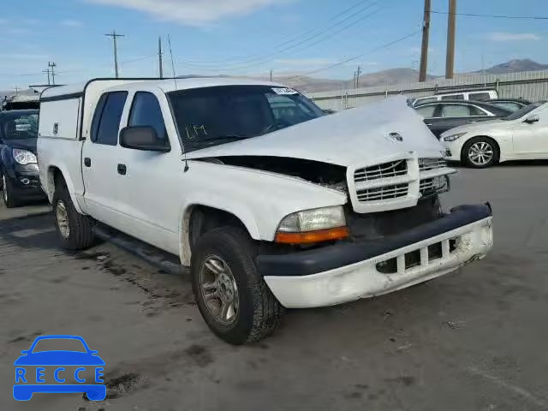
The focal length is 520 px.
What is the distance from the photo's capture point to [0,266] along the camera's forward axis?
562 cm

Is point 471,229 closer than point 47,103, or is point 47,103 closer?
point 471,229

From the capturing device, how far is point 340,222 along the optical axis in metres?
3.14

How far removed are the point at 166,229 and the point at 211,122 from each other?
36.6 inches

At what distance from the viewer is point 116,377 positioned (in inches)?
124

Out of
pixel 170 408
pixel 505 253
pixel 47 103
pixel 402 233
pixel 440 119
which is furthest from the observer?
pixel 440 119

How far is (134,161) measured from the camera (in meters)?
4.40

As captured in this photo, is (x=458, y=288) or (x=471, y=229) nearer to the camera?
(x=471, y=229)

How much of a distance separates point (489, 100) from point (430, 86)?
1135cm

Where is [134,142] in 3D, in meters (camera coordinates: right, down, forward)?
(-1.03, -0.46, 3.86)

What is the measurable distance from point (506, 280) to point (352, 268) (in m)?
2.13

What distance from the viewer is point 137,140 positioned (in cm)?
384

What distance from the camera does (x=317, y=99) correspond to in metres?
33.7

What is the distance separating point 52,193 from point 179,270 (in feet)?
10.6

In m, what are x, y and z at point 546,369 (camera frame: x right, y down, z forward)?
(1.56, 0.94, 3.00)

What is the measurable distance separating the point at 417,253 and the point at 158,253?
2.26 meters

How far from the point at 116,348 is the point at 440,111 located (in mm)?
12225

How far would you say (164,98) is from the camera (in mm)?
4203

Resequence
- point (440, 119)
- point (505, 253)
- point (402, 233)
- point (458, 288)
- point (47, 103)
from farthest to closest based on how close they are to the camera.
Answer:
point (440, 119)
point (47, 103)
point (505, 253)
point (458, 288)
point (402, 233)

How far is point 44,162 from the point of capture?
20.8 feet

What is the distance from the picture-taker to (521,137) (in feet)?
35.9

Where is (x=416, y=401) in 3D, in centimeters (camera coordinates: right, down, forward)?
(75, 103, 277)

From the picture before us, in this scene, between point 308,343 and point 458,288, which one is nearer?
point 308,343
